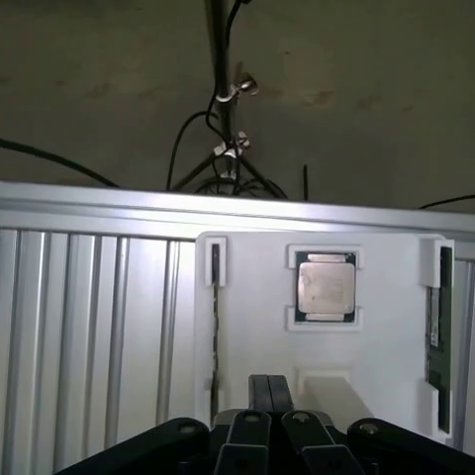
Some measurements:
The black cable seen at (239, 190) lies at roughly 1.11 m from the camera.
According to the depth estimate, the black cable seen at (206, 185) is 1.06 m from the camera.
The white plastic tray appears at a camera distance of 0.30 m.
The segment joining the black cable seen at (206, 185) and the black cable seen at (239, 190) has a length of 0.10 m.
